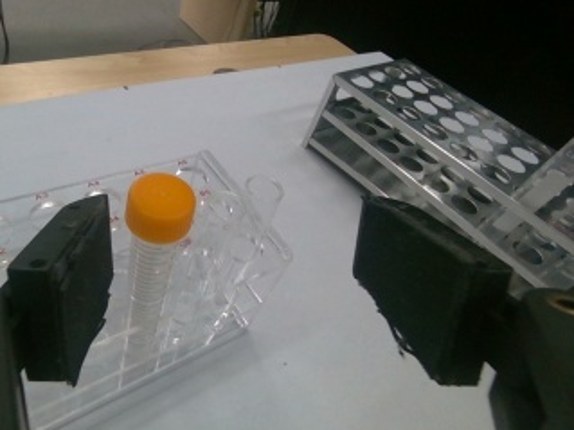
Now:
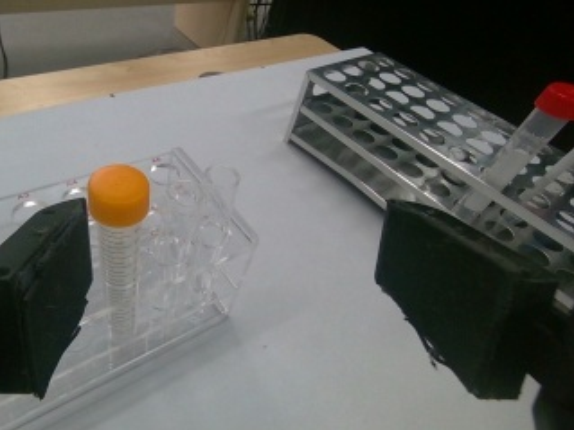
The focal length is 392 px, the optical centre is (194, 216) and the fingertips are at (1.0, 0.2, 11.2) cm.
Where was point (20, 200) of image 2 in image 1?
[38, 201]
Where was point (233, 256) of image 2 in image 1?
[264, 272]
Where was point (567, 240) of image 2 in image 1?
out of view
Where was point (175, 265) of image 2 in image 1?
[201, 278]
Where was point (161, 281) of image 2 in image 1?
[184, 294]
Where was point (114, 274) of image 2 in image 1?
[140, 288]
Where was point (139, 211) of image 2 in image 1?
[183, 227]
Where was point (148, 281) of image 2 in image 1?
[172, 294]
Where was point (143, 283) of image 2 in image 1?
[170, 298]
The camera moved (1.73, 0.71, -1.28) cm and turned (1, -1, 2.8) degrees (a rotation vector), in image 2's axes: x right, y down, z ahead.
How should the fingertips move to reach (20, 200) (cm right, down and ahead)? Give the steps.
Same point in image 1: (38, 201)
Lens distortion: small
With the camera's turn undone = (38, 201) rotated by (-1, 1, -2.8) degrees = (46, 215)
Shift in x = 46 − 20 = 26 px
Pixels from centre = 46 − 194 = -148 px
Depth = (focal length × move right − pixels from centre × move ahead) / shift = (392 × 1.73 − (-148) × (-1.28)) / 26 = (678.16 − 189.44) / 26 = 488.72 / 26 = 18.8 cm
Right of the camera = (x − centre x) × depth / focal length = (20 − 194) × 18.8 / 392 = -8.3 cm
Down from the camera = (y − centre y) × depth / focal length = (200 − 216) × 18.8 / 392 = -0.8 cm
Offset = (right, down, depth) − fingertips = (-8.3, -0.8, 18.8) − (1.0, 0.2, 11.2) = (-9.3, -1.0, 7.6) cm
If I closed now, would that point be between the fingertips? no
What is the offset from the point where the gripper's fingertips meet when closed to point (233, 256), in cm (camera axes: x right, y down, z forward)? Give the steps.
Same point in image 1: (264, 272)
Lens distortion: small
With the camera's turn undone = (264, 272) rotated by (-1, 1, -2.8) degrees = (274, 276)
Shift in x = 274 − 233 = 41 px
Pixels from centre = 274 − 194 = 80 px
Depth = (focal length × move right − pixels from centre × move ahead) / shift = (392 × 1.73 − 80 × (-1.28)) / 41 = (678.16 − (-102.4)) / 41 = 780.56 / 41 = 19.0 cm
Right of the camera = (x − centre x) × depth / focal length = (233 − 194) × 19.0 / 392 = 1.9 cm
Down from the camera = (y − centre y) × depth / focal length = (256 − 216) × 19.0 / 392 = 1.9 cm
Offset = (right, down, depth) − fingertips = (1.9, 1.9, 19.0) − (1.0, 0.2, 11.2) = (0.9, 1.7, 7.8) cm
If I closed now, would that point be between the fingertips? no
